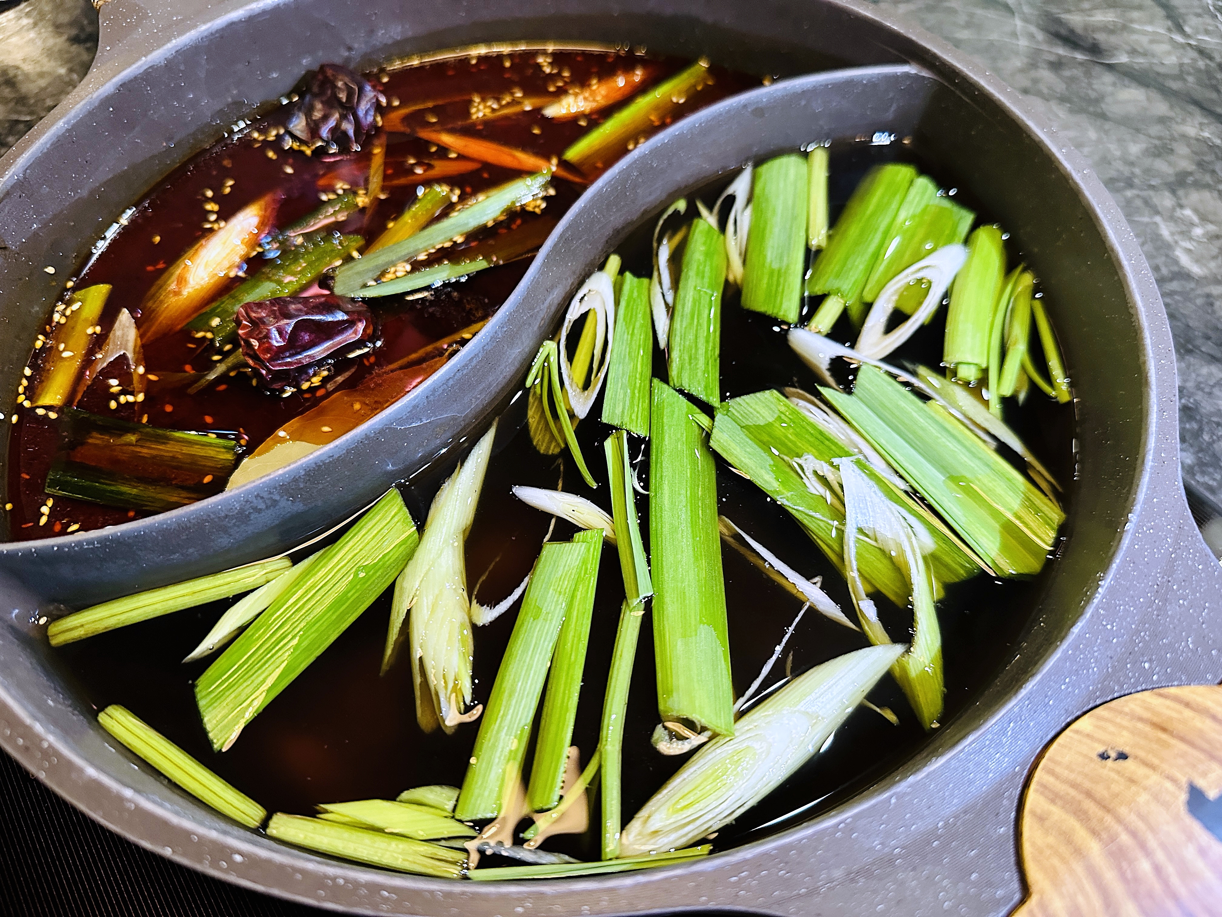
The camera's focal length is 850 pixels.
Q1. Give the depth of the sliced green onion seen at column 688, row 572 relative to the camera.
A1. Around 18.2 cm

